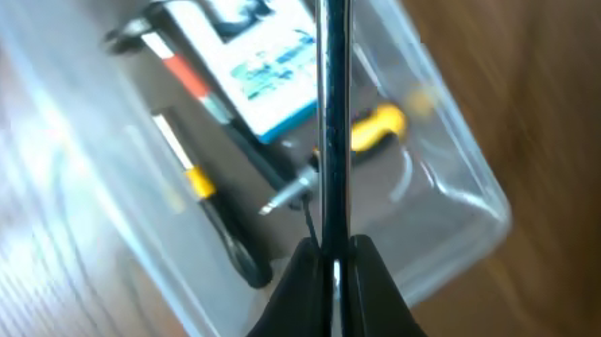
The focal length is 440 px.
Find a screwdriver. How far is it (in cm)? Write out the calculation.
Location: (248, 259)
Edges: (153, 114), (266, 285)
Span in pixels = sqrt((266 - 153)**2 + (285 - 114)**2) = 205 px
True span ~ 15.0 cm
Distance from the camera = focal length * true span / span in pixels = 440 * 15.0 / 205 = 32.2 cm
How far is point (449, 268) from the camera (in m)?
0.246
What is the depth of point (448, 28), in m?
0.341
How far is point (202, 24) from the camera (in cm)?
30.5
